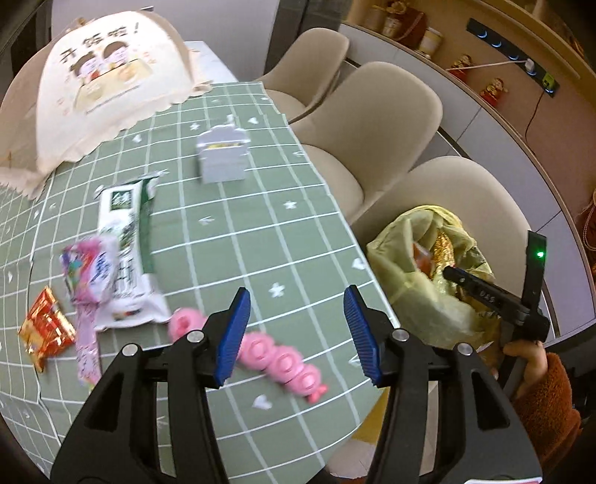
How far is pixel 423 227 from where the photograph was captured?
0.326m

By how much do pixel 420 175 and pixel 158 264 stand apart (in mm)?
382

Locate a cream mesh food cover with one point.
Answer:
(108, 82)

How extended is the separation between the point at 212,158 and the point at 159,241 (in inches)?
4.19

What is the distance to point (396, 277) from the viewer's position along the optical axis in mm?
242

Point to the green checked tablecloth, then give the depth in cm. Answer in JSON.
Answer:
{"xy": [261, 238], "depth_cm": 24.0}

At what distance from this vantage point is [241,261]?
0.222m

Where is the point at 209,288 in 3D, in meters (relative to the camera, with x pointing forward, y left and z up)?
(0.200, 0.081, -0.048)

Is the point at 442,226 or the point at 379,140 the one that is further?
the point at 379,140

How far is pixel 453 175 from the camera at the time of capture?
0.297 meters

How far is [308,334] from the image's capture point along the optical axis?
20.1 cm

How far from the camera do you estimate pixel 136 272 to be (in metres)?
0.162

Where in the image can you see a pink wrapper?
(89,272)

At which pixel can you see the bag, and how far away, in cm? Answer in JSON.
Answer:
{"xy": [414, 268], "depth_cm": 22.9}

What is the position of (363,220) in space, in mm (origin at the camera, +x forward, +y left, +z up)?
(403, -123, 31)

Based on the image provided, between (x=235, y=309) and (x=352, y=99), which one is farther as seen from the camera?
(x=352, y=99)

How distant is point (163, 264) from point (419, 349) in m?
0.220

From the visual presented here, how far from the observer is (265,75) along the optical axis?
3.487ft

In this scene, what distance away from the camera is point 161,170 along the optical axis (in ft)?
0.836

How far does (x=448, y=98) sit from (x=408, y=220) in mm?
652

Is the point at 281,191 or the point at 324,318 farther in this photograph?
the point at 281,191

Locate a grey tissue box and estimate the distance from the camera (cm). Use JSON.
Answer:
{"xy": [222, 155], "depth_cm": 23.1}
